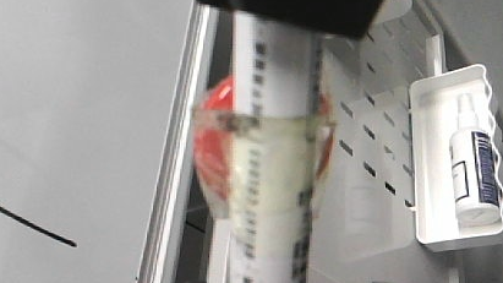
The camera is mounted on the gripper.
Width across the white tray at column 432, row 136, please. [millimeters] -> 88 millimeters
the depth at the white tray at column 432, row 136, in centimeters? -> 64.8 centimeters
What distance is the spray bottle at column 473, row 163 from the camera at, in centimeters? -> 58.9 centimeters
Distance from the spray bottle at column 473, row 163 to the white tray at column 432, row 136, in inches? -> 2.8 inches
